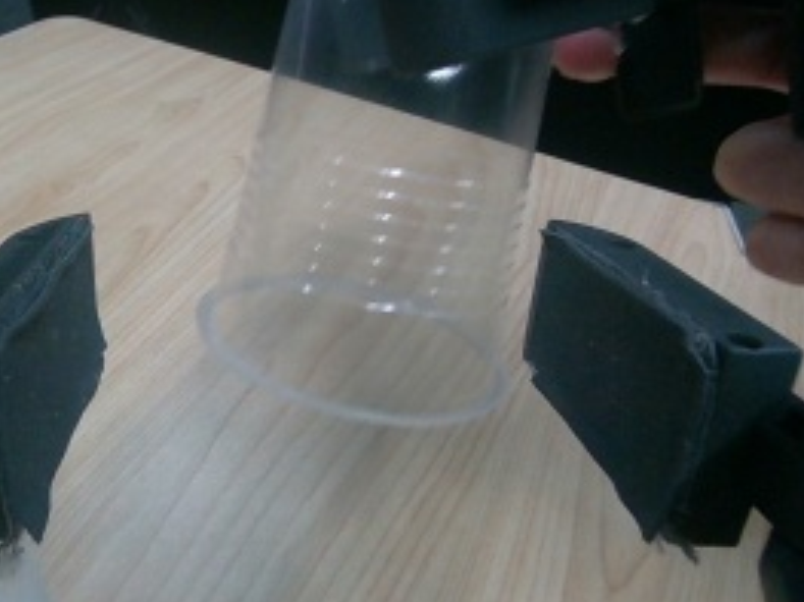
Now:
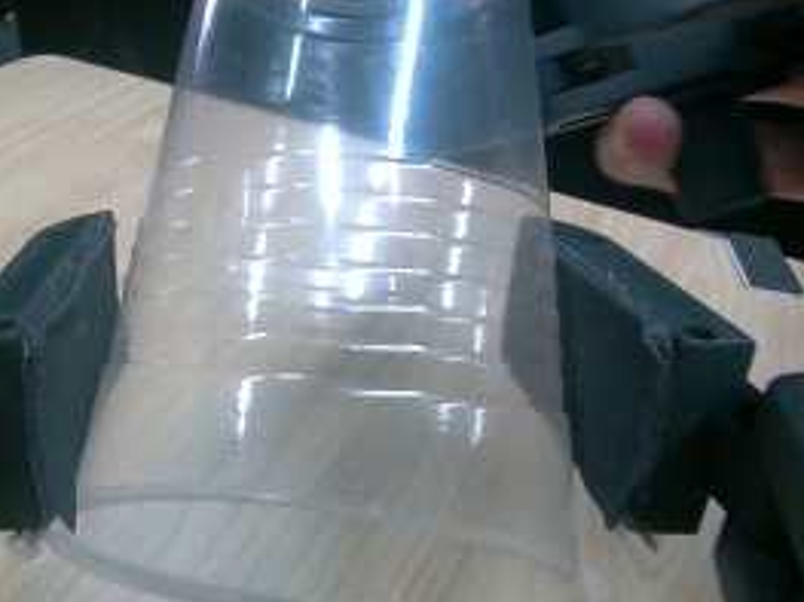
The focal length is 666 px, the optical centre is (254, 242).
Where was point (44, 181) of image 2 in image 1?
[69, 139]
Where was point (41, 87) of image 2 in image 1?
[63, 48]
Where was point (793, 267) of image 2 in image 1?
hidden
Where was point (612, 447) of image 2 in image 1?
on the gripper
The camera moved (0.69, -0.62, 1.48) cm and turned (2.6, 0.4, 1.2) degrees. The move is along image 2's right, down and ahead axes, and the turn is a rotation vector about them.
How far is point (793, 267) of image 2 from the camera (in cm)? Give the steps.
Match in image 1: hidden, so can't triangulate
Estimated depth ≈ 31.8 cm
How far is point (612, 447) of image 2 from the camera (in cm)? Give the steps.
Match in image 1: it moves with the camera, so can't triangulate
Estimated depth ≈ 7.1 cm
